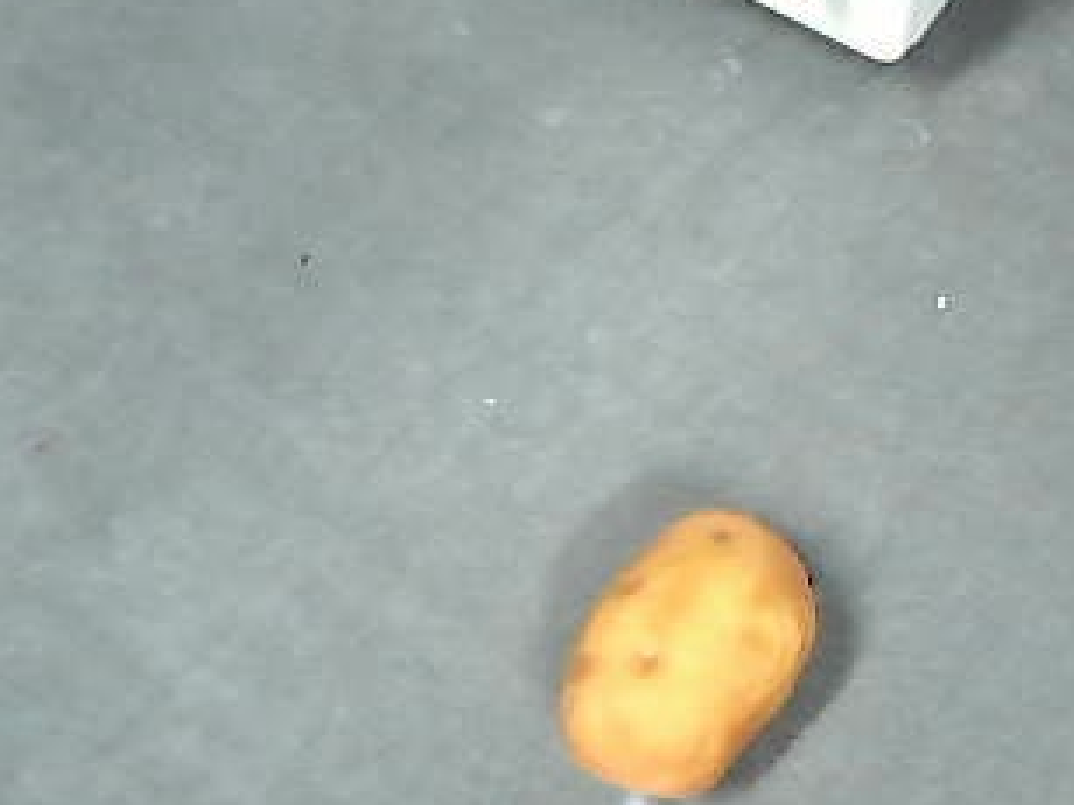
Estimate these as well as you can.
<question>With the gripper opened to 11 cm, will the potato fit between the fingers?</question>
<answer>yes</answer>
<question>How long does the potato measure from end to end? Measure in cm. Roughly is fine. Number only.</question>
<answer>9</answer>
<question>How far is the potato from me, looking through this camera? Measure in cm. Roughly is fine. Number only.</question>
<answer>44</answer>
